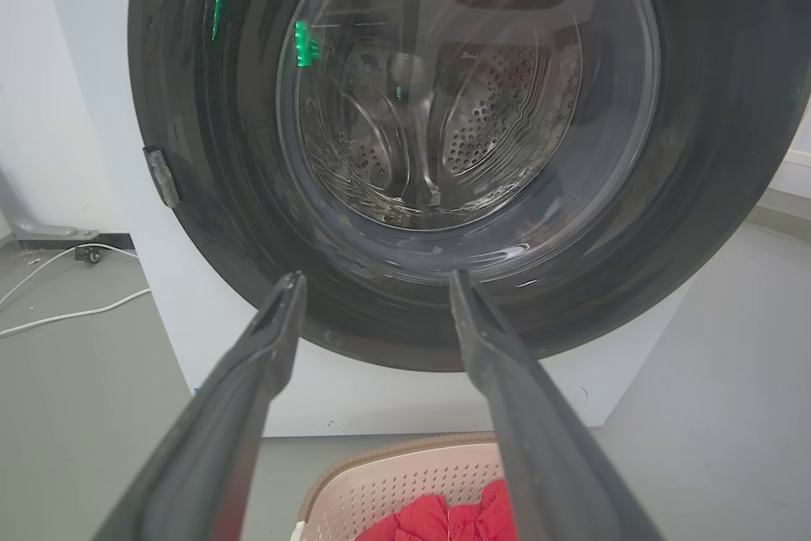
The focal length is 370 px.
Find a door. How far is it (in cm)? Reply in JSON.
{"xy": [224, 187], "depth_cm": 30.2}
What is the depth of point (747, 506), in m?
0.506
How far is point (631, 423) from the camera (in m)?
0.621
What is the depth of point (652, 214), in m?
0.312
